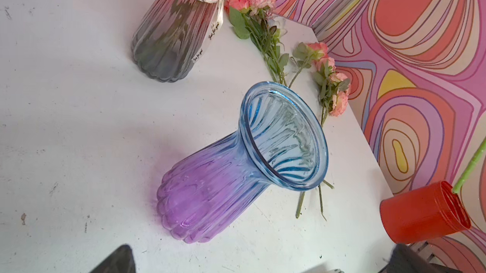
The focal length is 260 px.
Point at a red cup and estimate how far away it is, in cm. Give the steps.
Location: (423, 215)
Opposite edges: (383, 225), (461, 203)
Apparent size = sqrt((461 - 383)**2 + (225 - 203)**2) = 81 px
Real size ~ 18.3 cm
Depth = focal length * real size / apparent size = 260 * 18.3 / 81 = 58.7 cm
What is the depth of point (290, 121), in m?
0.272
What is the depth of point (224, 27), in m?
0.632
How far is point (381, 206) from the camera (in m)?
0.667
